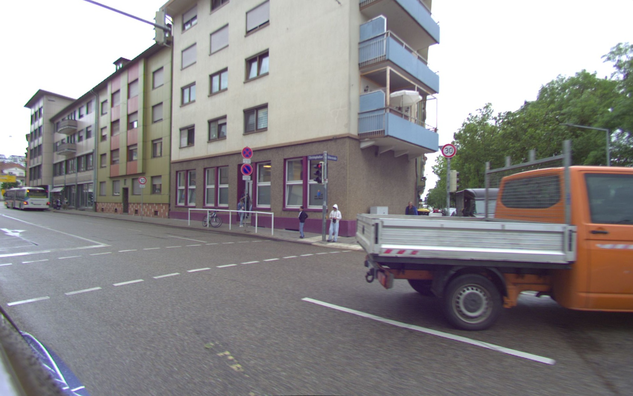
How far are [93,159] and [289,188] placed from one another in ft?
106

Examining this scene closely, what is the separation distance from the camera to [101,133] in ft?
124

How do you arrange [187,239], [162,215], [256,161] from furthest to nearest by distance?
[162,215] > [256,161] > [187,239]

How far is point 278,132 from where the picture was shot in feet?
58.8

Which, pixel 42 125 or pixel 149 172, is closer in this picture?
pixel 149 172

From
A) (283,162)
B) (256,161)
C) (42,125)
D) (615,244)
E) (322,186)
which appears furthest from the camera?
(42,125)

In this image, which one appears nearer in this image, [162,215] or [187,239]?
[187,239]

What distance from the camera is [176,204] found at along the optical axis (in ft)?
83.8

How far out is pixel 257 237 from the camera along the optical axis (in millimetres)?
14963

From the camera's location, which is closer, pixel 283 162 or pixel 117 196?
pixel 283 162

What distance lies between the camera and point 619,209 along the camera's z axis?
3.68 m

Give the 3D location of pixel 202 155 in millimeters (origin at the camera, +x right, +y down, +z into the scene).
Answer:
(-7585, -2797, 22952)

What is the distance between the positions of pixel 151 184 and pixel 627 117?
34845 mm

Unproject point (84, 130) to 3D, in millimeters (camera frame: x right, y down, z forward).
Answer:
(-28954, -8264, 41861)

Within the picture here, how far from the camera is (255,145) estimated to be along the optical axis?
19.2 metres

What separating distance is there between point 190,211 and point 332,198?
42.7ft

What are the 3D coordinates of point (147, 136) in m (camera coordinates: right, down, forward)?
(-14.54, -5.21, 29.08)

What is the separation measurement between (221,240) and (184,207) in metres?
12.5

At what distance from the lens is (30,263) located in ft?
25.7

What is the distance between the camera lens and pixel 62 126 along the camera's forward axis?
44.5 meters

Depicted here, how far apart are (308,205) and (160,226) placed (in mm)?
10674

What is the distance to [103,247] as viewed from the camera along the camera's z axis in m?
10.2

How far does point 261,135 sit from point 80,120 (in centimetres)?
3742
